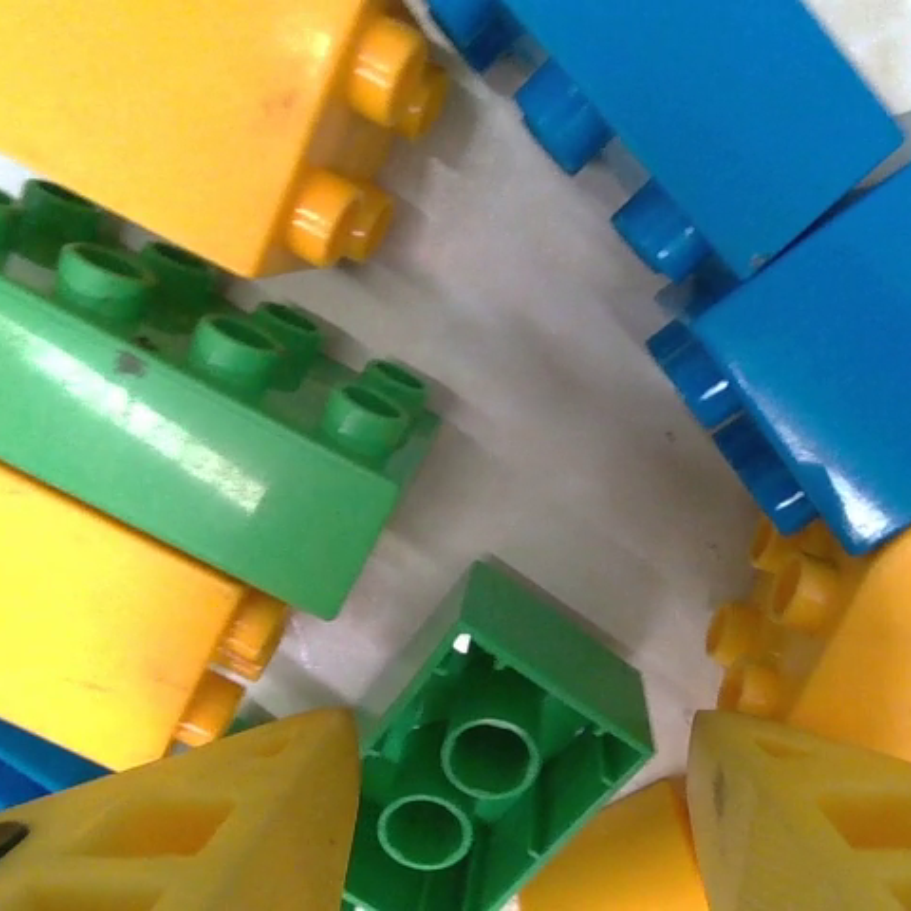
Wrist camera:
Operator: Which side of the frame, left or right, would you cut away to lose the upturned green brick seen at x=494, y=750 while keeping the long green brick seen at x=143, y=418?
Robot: right
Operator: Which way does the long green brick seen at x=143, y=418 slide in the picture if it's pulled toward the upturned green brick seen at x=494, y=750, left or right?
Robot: right
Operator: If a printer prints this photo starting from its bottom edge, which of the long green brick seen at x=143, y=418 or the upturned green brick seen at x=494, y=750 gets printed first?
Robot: the upturned green brick
